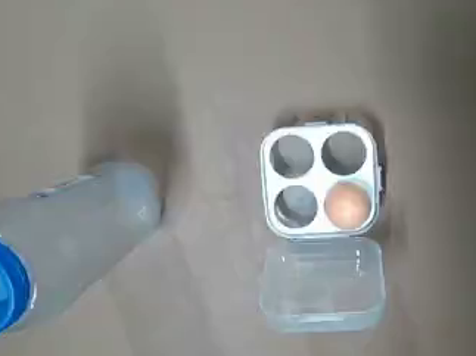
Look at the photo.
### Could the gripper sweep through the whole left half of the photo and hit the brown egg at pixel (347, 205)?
No

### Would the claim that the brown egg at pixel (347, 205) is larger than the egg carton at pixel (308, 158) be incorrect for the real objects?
Yes

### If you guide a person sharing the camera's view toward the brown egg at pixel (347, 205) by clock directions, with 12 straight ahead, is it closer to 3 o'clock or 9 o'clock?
3 o'clock

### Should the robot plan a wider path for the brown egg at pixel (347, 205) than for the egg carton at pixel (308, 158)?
No

